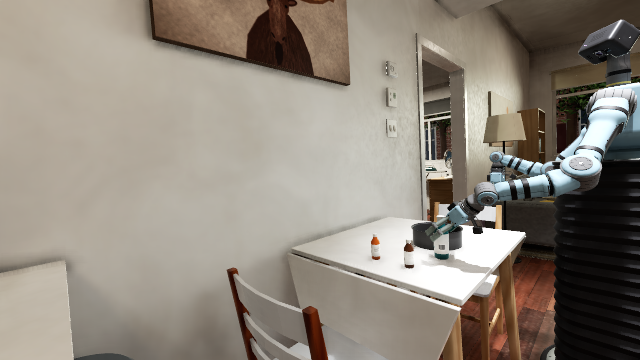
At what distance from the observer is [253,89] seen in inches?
45.80

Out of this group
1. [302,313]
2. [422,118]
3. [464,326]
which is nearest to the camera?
[302,313]

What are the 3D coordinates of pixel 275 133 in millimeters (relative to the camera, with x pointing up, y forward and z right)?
(211, 1241, -202)

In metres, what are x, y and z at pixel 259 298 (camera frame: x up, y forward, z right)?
(-0.314, 0.724, -0.160)

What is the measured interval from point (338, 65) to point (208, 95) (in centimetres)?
75.2

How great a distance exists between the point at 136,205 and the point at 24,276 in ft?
0.96

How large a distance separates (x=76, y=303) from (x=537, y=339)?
2.30 metres

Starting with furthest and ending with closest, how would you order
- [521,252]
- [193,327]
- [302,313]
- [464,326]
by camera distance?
1. [521,252]
2. [464,326]
3. [193,327]
4. [302,313]

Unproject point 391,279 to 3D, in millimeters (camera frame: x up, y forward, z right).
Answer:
(-321, 880, 230)

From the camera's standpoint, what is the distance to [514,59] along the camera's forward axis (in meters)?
4.50

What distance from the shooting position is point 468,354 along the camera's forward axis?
1.58 m

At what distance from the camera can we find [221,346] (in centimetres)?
106.9

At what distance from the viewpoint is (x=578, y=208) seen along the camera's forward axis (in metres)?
0.98

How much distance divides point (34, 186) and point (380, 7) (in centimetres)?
197.5

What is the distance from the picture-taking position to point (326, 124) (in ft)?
4.82

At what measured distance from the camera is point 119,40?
33.15 inches

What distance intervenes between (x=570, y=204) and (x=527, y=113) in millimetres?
4432

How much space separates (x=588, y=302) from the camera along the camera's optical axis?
98.8 centimetres

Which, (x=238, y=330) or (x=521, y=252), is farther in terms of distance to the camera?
(x=521, y=252)

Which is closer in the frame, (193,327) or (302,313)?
(302,313)

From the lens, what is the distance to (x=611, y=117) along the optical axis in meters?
0.80

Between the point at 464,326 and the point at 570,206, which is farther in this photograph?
the point at 464,326

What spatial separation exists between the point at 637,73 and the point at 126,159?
271.91 inches
